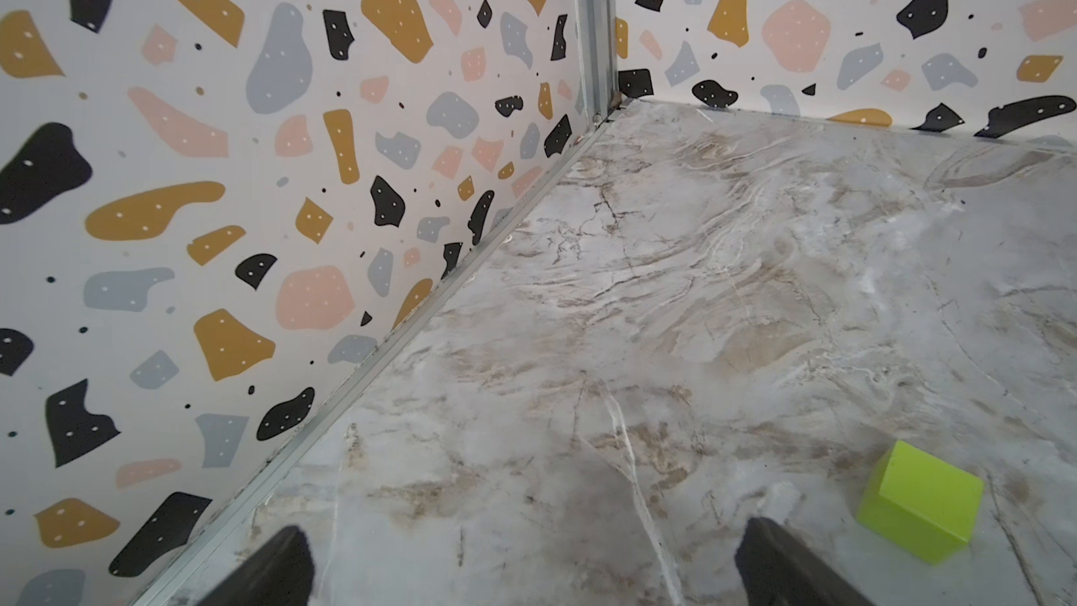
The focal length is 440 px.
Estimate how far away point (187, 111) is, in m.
0.25
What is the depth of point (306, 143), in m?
0.31
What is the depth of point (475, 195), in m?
0.45
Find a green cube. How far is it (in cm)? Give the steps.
Position in the image: (918, 499)
Endpoints: (902, 547), (943, 462)
Apparent span = sqrt((943 - 902)**2 + (547 - 462)**2) = 94 px
Real span ~ 3.9 cm
Distance = focal length * real span / apparent span = 440 * 3.9 / 94 = 18.3 cm
